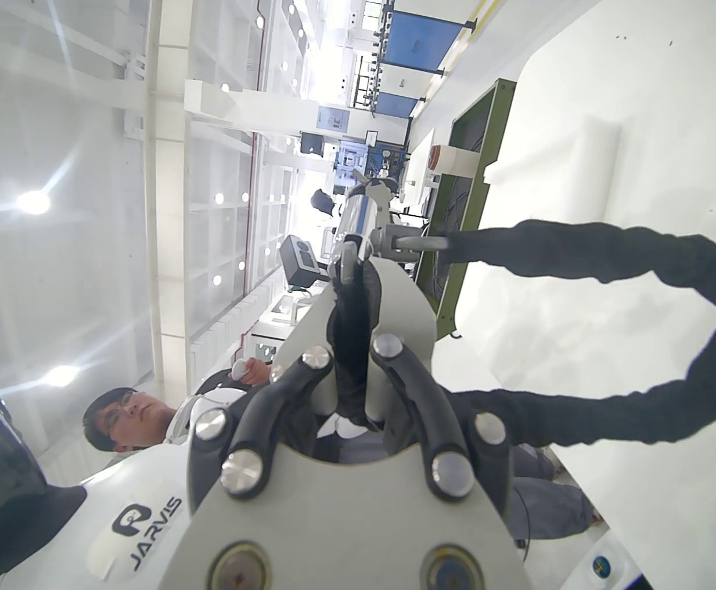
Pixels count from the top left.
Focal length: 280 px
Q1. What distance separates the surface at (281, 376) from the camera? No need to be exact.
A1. 8 cm

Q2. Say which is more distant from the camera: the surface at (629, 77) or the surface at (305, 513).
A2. the surface at (629, 77)

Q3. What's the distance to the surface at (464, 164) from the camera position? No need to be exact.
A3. 79 cm

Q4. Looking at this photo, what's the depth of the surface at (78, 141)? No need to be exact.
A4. 298 cm

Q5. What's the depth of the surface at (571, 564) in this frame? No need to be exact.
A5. 88 cm

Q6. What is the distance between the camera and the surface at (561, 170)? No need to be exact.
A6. 38 cm

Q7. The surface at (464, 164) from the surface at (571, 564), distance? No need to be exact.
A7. 137 cm

